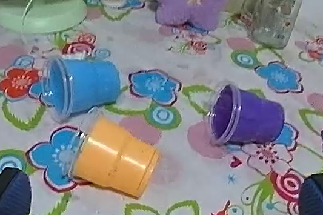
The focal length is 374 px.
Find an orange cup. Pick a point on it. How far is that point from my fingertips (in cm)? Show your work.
Where the fingertips would meet: pixel (161, 167), depth ≈ 13.1 cm
Orange cup: pixel (115, 157), depth ≈ 33.8 cm
Forward = object depth - fingertip depth = 33.8 - 13.1 = 20.7 cm
Right of the fingertips ≈ -4.3 cm
Down from the fingertips ≈ 4.6 cm
Straight-line distance = √(forward² + right² + down²) = √(20.7² + (-4.3)² + 4.6²) = 21.6 cm
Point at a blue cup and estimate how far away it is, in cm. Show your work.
Pixel: (82, 84)
Edges: (81, 60), (81, 112)
Size in pixels = 112 - 60 = 52 px
Actual size ≈ 6.2 cm
Depth = focal length × actual size / size in pixels = 374 × 6.2 / 52 = 44.6 cm
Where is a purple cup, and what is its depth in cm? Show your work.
Pixel: (246, 115)
Edges: (236, 145), (256, 95)
Size in pixels = √((256 - 236)² + (145 - 95)²) = 54 px
Actual size ≈ 6.4 cm
Depth = focal length × actual size / size in pixels = 374 × 6.4 / 54 = 44.3 cm
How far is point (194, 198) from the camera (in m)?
0.376
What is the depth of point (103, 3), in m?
0.725
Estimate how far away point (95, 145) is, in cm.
33.7
